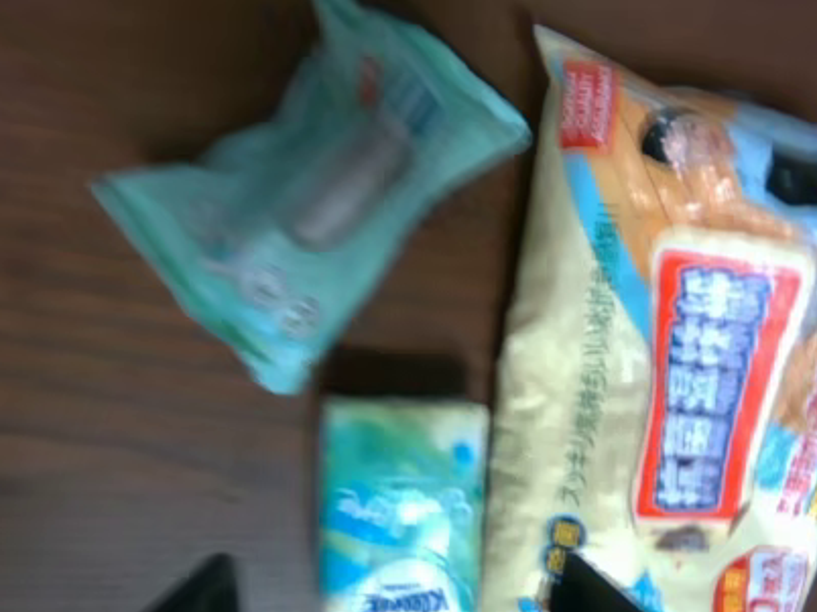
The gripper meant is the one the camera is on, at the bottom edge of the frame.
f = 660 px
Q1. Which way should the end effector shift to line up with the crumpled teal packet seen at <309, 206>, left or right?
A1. left

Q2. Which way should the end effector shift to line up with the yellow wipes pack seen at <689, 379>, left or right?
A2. right

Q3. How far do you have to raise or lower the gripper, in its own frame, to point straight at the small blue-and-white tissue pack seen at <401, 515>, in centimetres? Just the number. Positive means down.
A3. 6.0

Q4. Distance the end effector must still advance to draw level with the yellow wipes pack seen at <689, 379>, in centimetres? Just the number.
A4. 11.4

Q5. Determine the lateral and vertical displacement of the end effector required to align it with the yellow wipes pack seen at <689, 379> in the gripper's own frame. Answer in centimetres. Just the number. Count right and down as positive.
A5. (9.6, 2.5)

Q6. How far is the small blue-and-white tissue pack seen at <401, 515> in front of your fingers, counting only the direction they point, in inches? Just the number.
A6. 3.5

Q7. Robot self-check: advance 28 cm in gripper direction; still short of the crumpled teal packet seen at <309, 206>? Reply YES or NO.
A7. NO.

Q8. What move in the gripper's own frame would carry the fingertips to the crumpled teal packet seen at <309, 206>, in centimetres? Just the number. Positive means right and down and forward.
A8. (-2.1, -2.9, 11.4)

